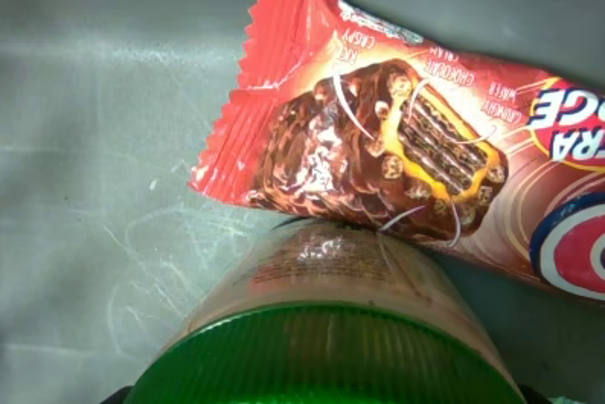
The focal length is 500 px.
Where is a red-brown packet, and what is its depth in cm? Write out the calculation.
Location: (395, 134)
Endpoints: (493, 267), (550, 74)
Apparent size = √((550 − 493)² + (267 − 74)²) = 201 px
Real size ≈ 4.3 cm
Distance = focal length × real size / apparent size = 500 × 4.3 / 201 = 10.7 cm
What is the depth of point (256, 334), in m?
0.064
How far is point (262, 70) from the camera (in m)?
0.110
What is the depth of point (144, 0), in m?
0.118
